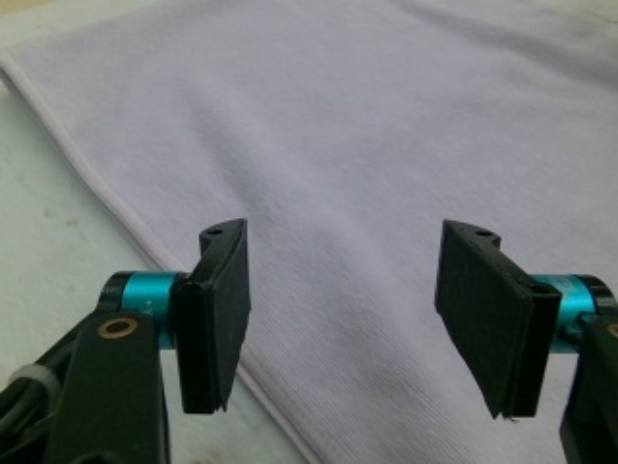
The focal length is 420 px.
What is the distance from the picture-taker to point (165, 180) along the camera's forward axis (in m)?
0.209

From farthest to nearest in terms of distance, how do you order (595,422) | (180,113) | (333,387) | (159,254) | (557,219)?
1. (180,113)
2. (557,219)
3. (159,254)
4. (333,387)
5. (595,422)

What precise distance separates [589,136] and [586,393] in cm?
23.1

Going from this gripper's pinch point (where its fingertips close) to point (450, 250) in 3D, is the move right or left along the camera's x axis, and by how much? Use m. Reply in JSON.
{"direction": "right", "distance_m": 0.026}

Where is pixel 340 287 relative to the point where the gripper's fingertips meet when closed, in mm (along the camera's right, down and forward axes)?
(5, 16, 64)

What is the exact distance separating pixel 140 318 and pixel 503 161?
216 millimetres

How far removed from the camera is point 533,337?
72 mm

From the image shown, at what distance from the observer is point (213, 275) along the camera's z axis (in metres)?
0.077

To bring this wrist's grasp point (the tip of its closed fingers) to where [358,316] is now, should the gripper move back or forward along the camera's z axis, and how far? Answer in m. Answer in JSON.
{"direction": "forward", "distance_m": 0.057}

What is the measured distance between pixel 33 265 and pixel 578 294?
0.193 meters

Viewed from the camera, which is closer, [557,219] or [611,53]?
[557,219]

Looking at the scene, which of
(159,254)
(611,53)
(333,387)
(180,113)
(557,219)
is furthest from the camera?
(611,53)

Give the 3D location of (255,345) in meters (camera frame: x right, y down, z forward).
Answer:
(-0.020, 0.043, 0.161)

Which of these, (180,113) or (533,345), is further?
(180,113)

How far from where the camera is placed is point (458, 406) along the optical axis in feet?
0.496

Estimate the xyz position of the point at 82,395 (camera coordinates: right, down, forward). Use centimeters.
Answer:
(-2.9, 2.1, 5.4)

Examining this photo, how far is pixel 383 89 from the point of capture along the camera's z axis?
26.2 cm

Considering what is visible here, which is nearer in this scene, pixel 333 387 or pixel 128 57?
pixel 333 387

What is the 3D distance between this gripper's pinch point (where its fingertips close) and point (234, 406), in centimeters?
7.2

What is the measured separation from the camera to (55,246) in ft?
0.597

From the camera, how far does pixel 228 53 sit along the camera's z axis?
10.99 inches

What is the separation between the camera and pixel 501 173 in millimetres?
224

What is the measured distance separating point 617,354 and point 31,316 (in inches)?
7.26

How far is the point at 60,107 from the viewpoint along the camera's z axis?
23.8 cm

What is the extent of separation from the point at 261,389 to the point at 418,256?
0.089 meters

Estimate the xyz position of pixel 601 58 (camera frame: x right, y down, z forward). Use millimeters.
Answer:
(208, -123, 298)

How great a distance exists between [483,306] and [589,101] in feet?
0.829
